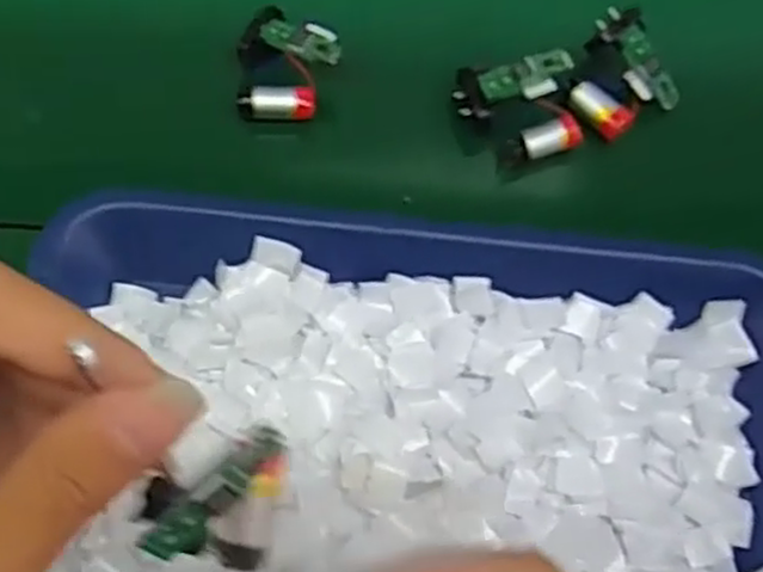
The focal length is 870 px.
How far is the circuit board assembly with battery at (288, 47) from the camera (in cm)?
42.9
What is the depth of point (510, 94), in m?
0.418
